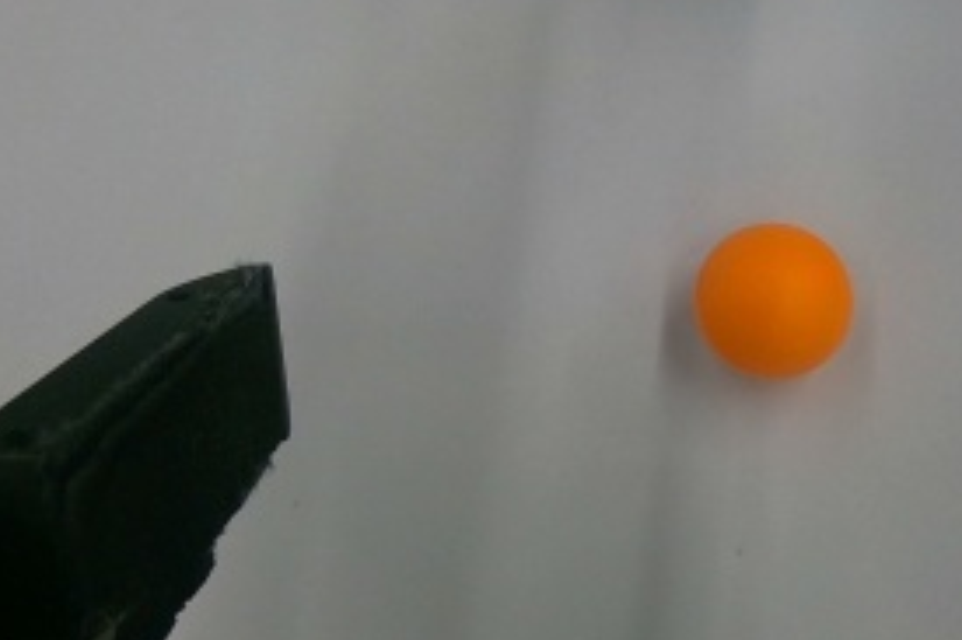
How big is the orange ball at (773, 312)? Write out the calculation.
Real span ≈ 4.0 cm
Edges: (773, 222), (773, 379)
Span in the image = 379 - 222 = 157 px
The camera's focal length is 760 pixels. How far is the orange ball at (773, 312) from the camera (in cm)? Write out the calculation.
Distance from the camera = focal length × real span / span in the image = 760 × 4.0 / 157 = 19.4 cm
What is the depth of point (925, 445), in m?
0.20
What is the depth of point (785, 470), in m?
0.21
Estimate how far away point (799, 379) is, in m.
0.21
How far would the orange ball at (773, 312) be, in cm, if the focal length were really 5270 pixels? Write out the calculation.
Distance from the camera = focal length × real span / span in the image = 5270 × 4.0 / 157 = 134.3 cm
